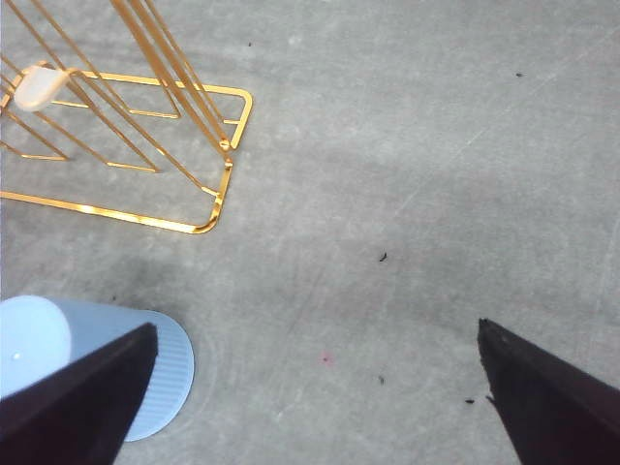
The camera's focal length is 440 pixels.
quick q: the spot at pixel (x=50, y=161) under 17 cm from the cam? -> no
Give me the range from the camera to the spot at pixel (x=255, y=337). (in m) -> 0.293 m
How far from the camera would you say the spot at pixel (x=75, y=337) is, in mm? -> 201 mm
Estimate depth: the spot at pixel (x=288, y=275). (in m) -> 0.305 m
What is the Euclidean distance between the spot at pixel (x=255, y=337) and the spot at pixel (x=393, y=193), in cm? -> 14.1 cm
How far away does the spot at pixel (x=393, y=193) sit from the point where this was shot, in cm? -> 31.8 cm
